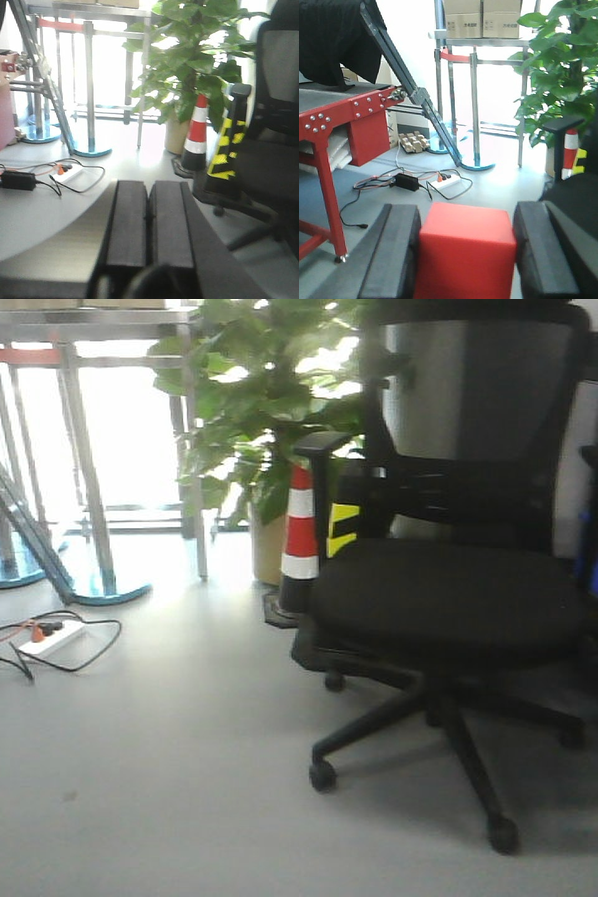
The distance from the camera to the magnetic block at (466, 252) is 0.1 metres.
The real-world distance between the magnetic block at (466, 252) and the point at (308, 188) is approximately 2.3 metres.
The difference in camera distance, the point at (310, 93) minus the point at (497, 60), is -0.5 metres.
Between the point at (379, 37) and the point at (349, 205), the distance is 1.1 metres.
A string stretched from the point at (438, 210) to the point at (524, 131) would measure 2.1 metres.
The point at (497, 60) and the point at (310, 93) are 1.2 metres apart.
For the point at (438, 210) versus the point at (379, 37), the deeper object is the point at (379, 37).
